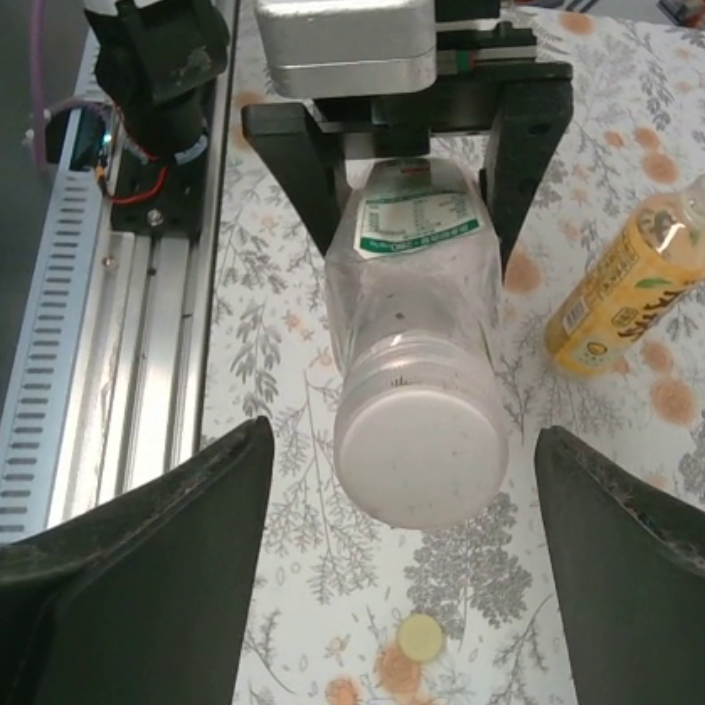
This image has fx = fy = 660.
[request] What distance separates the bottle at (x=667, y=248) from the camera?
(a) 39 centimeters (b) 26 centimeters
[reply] a
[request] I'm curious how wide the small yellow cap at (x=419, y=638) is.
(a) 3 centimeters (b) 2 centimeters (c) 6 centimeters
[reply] a
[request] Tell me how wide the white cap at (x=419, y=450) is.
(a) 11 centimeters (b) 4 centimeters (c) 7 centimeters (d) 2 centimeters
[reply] b
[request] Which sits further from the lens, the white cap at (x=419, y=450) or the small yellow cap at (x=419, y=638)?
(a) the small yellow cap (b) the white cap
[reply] a
